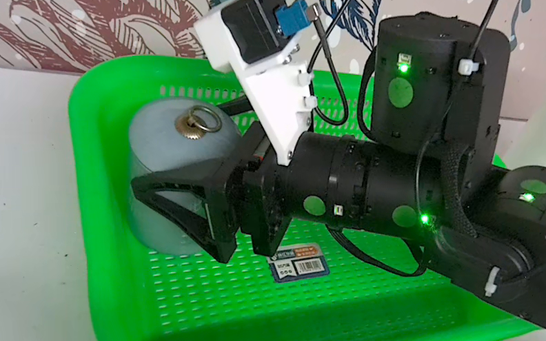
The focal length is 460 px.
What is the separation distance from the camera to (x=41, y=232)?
0.371 m

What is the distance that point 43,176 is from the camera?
407mm

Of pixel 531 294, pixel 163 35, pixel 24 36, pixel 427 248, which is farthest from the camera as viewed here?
pixel 163 35

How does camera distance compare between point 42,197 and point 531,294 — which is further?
point 42,197

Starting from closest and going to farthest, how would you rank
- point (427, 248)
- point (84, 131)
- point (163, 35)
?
point (427, 248)
point (84, 131)
point (163, 35)

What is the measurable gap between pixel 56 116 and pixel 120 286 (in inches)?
9.96

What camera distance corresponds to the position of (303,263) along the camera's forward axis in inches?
16.17

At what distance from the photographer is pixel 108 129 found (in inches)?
13.87

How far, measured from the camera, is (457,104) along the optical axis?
240mm

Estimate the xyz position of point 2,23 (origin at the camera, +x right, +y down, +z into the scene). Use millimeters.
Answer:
(-253, -125, 495)

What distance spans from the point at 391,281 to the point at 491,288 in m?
0.209

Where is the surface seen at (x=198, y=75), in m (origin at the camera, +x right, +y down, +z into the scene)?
(-0.058, -0.069, 0.400)

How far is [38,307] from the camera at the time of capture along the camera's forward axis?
33.0 cm

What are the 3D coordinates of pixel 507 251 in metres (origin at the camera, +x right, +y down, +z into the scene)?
(0.119, 0.038, 0.220)

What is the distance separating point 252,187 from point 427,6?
44.9cm

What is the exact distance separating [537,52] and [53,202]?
27.98 inches

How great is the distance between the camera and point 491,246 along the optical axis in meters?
0.224

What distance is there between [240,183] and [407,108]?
0.108 metres

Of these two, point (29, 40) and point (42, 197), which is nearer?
point (42, 197)

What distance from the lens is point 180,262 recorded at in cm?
38.1

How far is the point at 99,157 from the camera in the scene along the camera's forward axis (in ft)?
1.009

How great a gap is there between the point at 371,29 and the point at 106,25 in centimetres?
31.3
